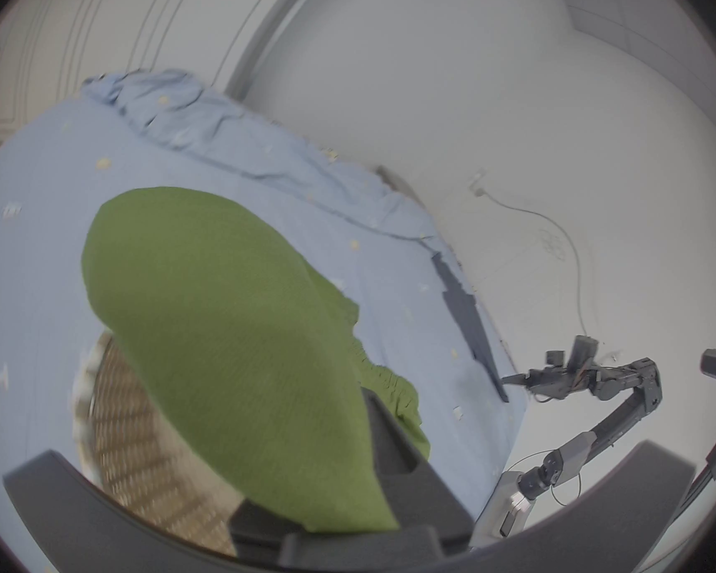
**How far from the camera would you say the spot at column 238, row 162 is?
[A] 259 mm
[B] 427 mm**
B

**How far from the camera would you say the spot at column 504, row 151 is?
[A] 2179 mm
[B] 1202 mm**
B

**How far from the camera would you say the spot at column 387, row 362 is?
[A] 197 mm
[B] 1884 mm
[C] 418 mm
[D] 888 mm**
C

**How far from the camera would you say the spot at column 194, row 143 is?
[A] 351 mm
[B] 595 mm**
A

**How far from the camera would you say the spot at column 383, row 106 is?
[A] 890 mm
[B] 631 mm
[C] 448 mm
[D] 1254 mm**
D

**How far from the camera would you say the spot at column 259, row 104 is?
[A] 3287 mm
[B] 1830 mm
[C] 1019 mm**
C

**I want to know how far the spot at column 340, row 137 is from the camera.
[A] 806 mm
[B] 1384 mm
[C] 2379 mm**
B

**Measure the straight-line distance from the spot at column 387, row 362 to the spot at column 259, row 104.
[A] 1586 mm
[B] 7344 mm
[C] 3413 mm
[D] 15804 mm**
A

